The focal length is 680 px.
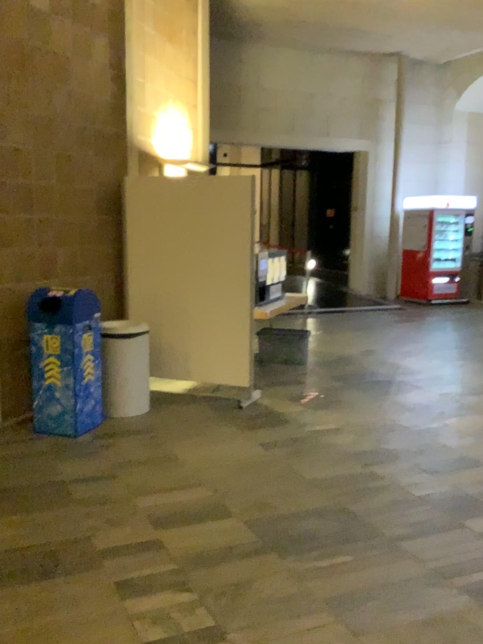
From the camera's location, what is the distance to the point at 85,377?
490 centimetres

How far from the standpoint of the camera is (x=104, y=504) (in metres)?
3.72

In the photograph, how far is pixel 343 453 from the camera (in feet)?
14.9

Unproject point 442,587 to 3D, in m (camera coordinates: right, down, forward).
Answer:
(0.86, 1.14, 2.90)

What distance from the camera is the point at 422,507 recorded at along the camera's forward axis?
12.2 feet

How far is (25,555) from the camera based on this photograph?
3.13 meters

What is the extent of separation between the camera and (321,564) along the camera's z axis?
10.1 ft

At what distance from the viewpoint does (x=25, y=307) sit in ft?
16.5

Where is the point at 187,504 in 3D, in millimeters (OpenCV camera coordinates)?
(-296, 1004, 3730)

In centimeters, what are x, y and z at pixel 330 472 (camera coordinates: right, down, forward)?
(56, 94, 422)

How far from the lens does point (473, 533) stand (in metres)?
3.42

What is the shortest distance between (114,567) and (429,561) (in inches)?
56.7

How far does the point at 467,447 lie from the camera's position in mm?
4608

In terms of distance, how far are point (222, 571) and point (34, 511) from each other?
3.90 ft
